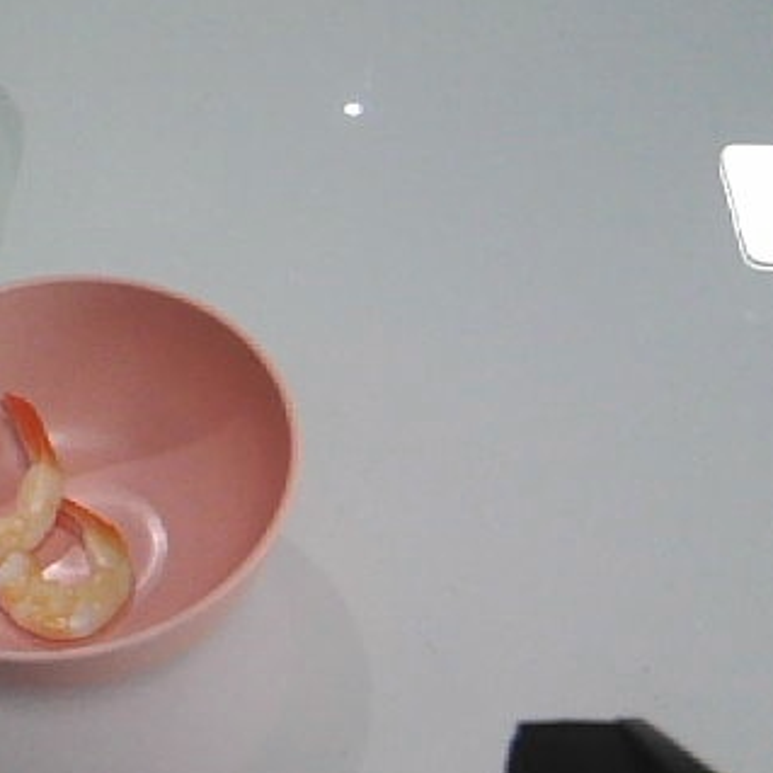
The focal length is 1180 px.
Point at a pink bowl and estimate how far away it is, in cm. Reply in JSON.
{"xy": [165, 408], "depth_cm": 38.4}
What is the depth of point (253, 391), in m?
0.356
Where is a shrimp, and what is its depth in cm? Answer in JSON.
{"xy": [59, 609], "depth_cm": 35.5}
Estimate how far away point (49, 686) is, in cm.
33.5
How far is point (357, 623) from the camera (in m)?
0.363
